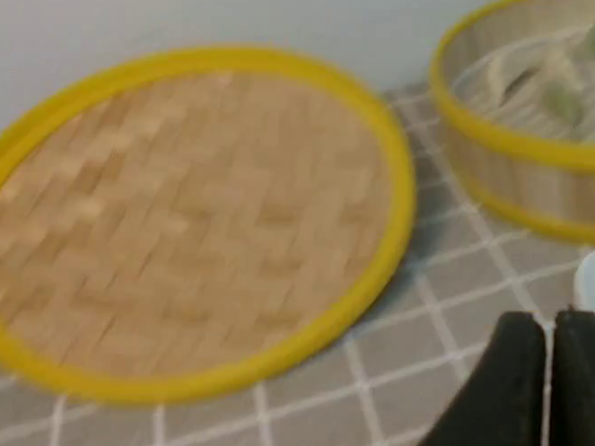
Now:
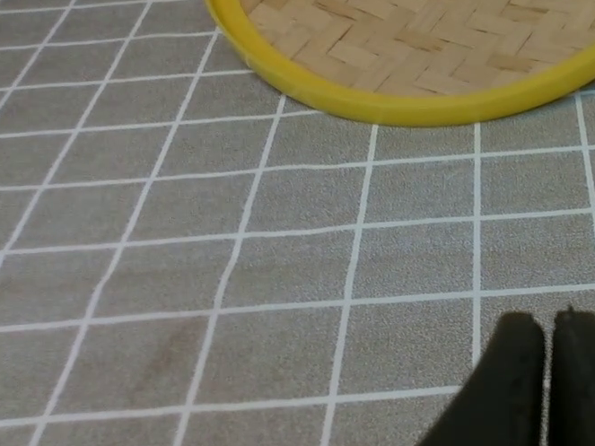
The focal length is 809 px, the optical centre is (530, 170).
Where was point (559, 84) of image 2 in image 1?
[331, 330]
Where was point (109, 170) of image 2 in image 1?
out of view
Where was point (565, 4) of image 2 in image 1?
[320, 253]
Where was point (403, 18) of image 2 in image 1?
[167, 297]
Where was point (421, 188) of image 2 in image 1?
out of view
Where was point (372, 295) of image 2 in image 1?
out of view
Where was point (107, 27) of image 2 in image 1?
out of view
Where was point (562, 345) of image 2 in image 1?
on the gripper
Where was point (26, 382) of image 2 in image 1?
out of view
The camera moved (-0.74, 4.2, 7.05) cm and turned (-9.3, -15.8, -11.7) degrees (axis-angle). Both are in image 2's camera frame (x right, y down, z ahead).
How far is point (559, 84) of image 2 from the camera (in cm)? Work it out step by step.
In image 1: (331, 330)
Lens distortion: small
Corrected for the turn = (331, 330) rotated by (9.3, 15.8, 11.7) degrees = (545, 175)
Parallax in y = 175 − 84 = 91 px
Pixels from centre = 175 − 170 = 5 px
Depth = (focal length × move down − pixels from centre × move ahead) / parallax = (809 × 4.2 − 5 × 7.05) / 91 = (3397.8 − 35.25) / 91 = 3362.55 / 91 = 37.0 cm
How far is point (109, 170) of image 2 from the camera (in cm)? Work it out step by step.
In image 1: out of view, so can't triangulate
Estimated depth ≈ 35.6 cm
